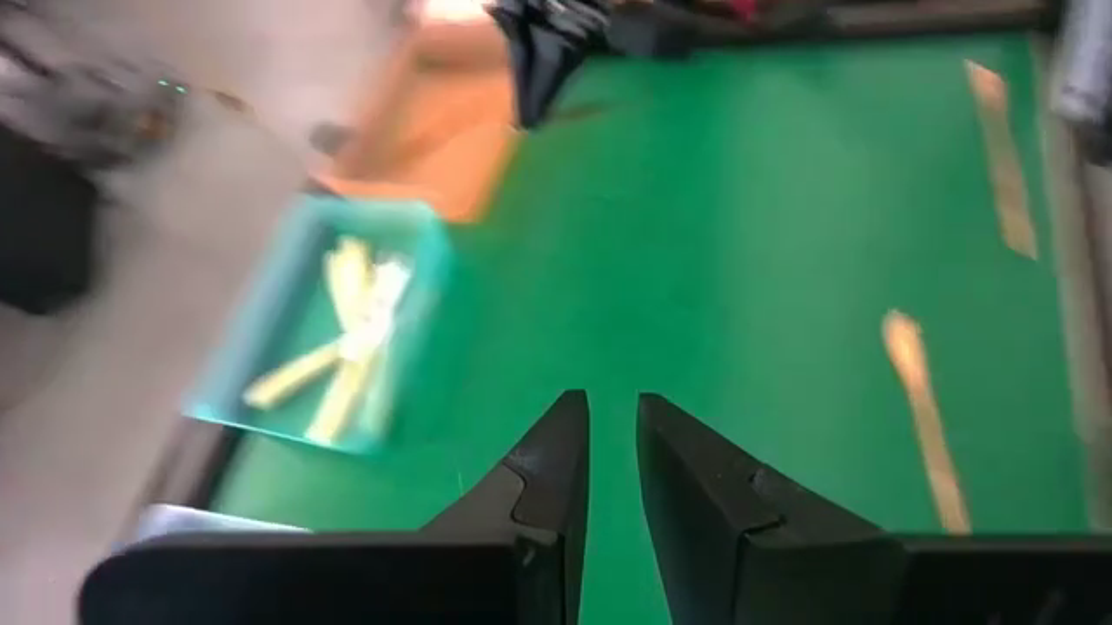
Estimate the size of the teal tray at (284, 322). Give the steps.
Real size: about 25.8 cm
Edges: (279, 435), (370, 200)
Apparent size = sqrt((370 - 279)^2 + (435 - 200)^2) = 252 px
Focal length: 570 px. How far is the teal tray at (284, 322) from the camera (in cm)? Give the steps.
Depth = focal length * real size / apparent size = 570 * 25.8 / 252 = 58.4 cm
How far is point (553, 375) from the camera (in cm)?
51.0
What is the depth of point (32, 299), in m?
2.040
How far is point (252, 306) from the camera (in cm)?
58.4
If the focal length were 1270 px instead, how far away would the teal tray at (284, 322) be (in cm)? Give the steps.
Depth = focal length * real size / apparent size = 1270 * 25.8 / 252 = 130.0 cm
